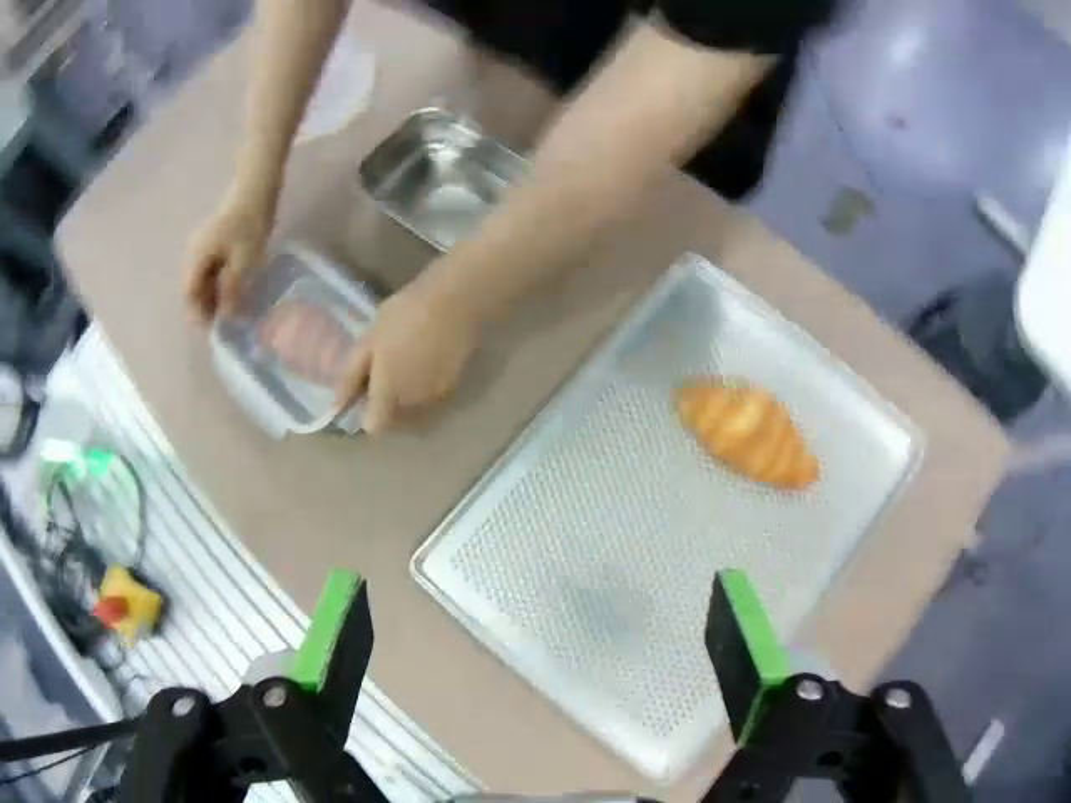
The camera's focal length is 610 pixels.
Prompt: Asked to hand over the right-hand one of the two as seen in the picture, which would you give, the bread @ (298, 333) or the croissant @ (742, 425)?
Response: the croissant

Prompt: From the camera's view, which of right or left makes the statement 'the bread @ (298, 333) lies to the ___ of the croissant @ (742, 425)' untrue?
Response: right

